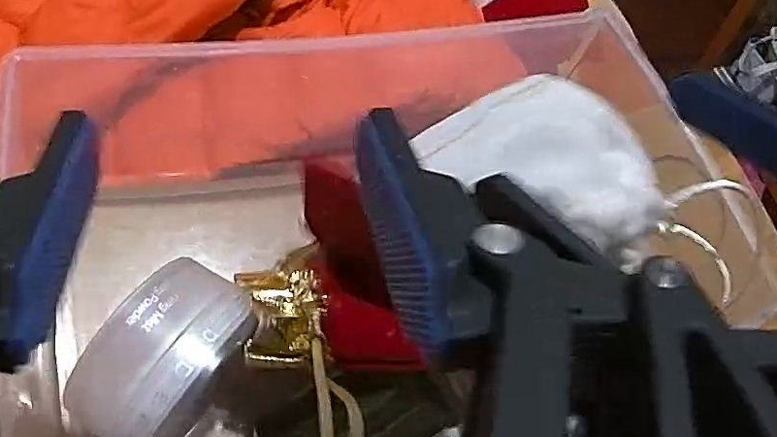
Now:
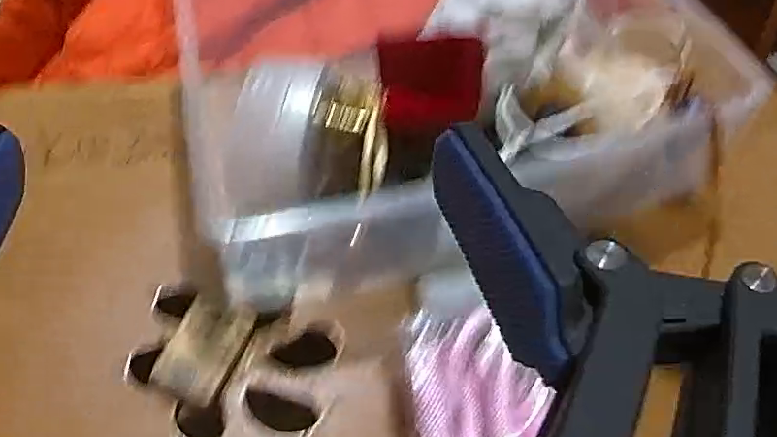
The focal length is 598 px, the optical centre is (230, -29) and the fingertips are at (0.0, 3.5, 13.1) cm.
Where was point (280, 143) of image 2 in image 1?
[142, 405]
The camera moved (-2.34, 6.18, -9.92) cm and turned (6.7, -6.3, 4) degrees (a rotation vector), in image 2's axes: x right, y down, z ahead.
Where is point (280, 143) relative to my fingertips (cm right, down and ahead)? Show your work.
Match in image 1: (142, 405)
Lens distortion: too large to triangulate
Depth by eye ≈ 20.6 cm
Right of the camera ≈ 1.8 cm
Down from the camera ≈ 6.1 cm
From the fingertips = (right, down, depth) − fingertips = (1.8, 6.1, 20.6) − (0.0, 3.5, 13.1) = (1.8, 2.6, 7.5) cm
Is that point where the fingertips would close? no
